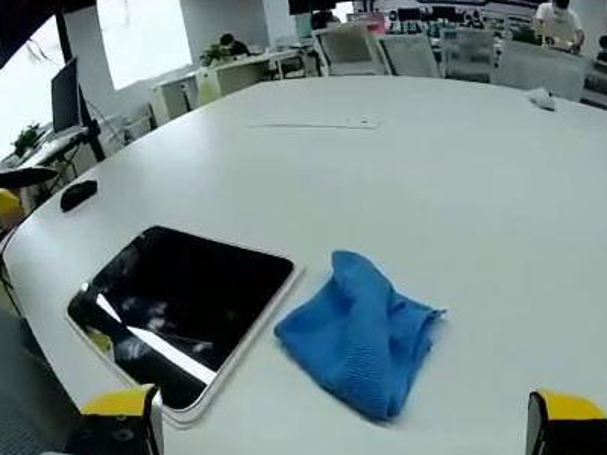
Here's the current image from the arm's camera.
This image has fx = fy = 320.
(1) Could you work out the distance between pixel (530, 122) and pixel (393, 425)? Measure in cm.
Solution: Somewhere around 67.7 centimeters.
(2) Guess how far pixel (553, 88) is from the lens. Measure in cm.
Solution: Estimated at 146.1 centimeters.
(3) What distance is pixel (202, 128) from the camera at? Measure in cm.
Solution: 80.5 centimeters, roughly.
